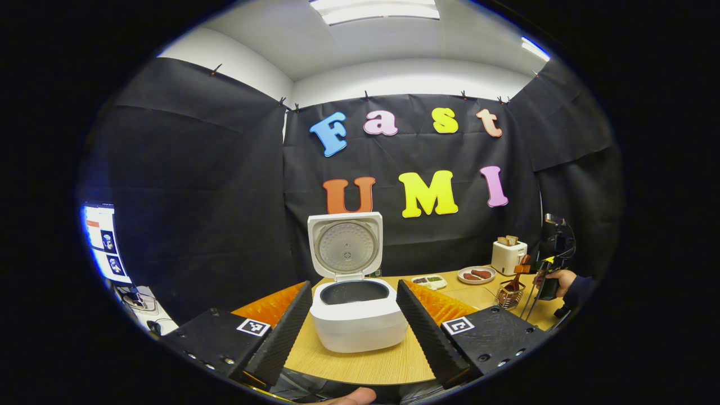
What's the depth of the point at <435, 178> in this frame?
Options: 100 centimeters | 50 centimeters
100 centimeters
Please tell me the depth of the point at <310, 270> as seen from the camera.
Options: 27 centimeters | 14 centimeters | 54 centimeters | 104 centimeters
104 centimeters
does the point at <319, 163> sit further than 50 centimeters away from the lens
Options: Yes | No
Yes
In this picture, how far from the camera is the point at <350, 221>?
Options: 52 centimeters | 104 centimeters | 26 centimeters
52 centimeters
